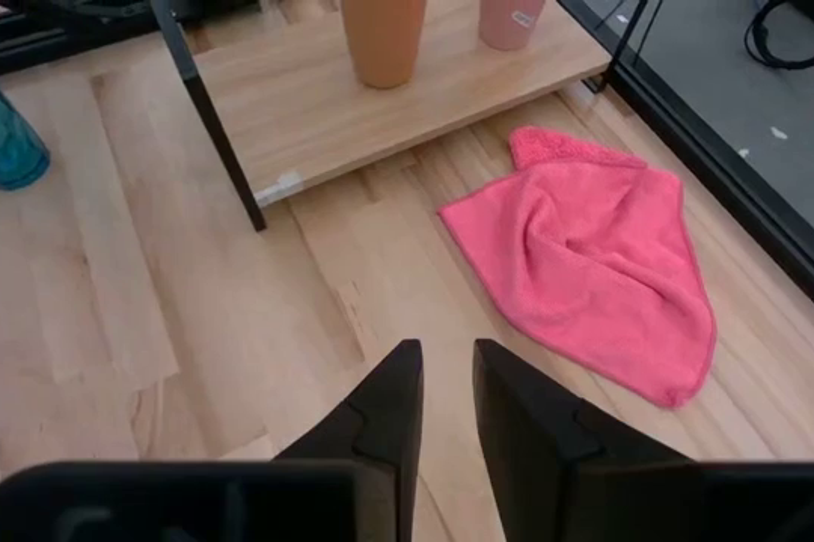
Along the viewing direction, how far away is the pink cloth located at 570,235 (mm)? -> 442 mm or so.
Determine whether the pink cloth located at 570,235 is narrower than 600 mm. Answer yes or no. -> yes
